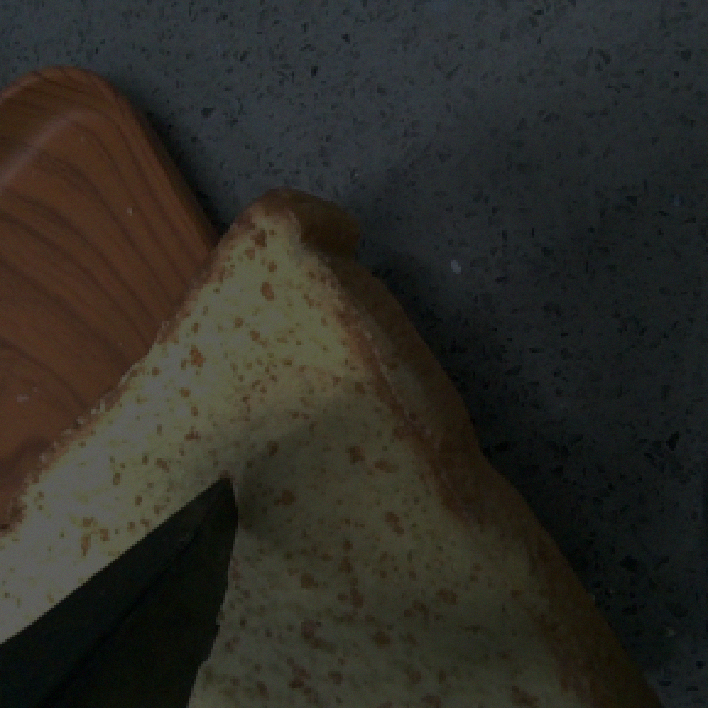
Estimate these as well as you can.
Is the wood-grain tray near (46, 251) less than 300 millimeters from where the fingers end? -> yep
